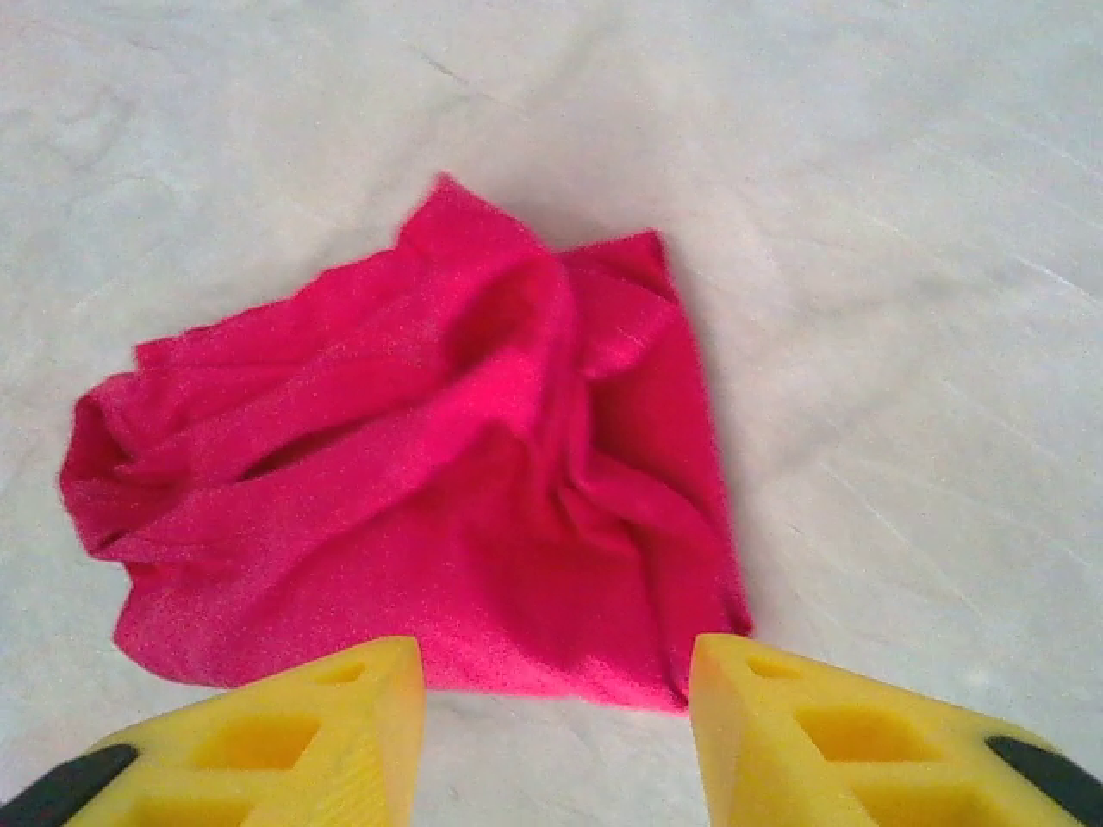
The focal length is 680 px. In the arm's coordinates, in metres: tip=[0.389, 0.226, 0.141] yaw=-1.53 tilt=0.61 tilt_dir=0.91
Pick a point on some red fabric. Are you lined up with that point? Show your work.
Red fabric: pixel (450, 447)
Going straight down, the gripper lands at: (750, 500)
Gap right in the picture ≈ -0.077 m
Gap up in the picture ≈ 0.017 m
Picture right, in the arm's axes = (cos(yaw), sin(yaw)) = (cos(-1.53), sin(-1.53)) = (0.041, -0.999)
Picture up, in the arm's axes = (-sin(yaw), cos(yaw)) = (0.999, 0.041)
Move = gap right × picture right + gap up × picture up = -0.077 × (0.041, -0.999) + 0.017 × (0.999, 0.041) = (0.014, 0.078) m
New position = tip + move = (0.389, 0.226) + (0.014, 0.078) = (0.403, 0.304) m
Distance to move = √(0.014² + 0.078²) = 0.079 m
Lined up (within 0.02 m)? 0.079 ≥ 0.02, so no
